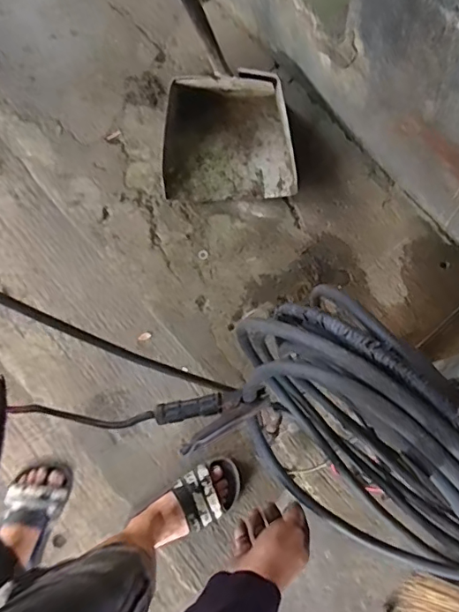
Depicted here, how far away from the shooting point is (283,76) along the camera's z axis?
3.447ft

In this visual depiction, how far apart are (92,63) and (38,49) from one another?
11.4 cm

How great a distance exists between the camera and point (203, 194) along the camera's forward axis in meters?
1.027

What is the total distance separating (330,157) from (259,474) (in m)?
0.704

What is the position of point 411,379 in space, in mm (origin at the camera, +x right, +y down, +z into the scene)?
(135, 55, 350)

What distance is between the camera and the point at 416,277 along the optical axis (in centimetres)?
91.7

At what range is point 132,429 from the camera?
1.177 meters

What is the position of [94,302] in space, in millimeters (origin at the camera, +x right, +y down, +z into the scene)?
(-300, -6, 1243)

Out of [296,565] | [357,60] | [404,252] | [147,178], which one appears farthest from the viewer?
[147,178]

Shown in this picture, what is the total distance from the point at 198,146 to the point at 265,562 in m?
0.787

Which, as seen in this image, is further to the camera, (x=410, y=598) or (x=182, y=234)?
(x=182, y=234)

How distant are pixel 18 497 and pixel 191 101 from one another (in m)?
0.897

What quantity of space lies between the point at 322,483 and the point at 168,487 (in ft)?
1.322

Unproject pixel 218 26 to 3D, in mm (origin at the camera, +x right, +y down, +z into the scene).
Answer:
(-15, -616, 1129)

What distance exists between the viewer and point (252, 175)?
1013 mm

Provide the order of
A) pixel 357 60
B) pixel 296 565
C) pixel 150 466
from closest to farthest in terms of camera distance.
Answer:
pixel 296 565 < pixel 357 60 < pixel 150 466

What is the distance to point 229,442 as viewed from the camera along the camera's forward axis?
113.6 cm

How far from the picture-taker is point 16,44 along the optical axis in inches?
45.28

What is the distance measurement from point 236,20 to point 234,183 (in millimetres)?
373

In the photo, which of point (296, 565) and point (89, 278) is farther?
point (89, 278)

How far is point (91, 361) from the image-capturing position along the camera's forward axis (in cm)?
123.1

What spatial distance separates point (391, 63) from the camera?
28.08 inches

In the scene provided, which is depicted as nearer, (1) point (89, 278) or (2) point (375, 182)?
(2) point (375, 182)
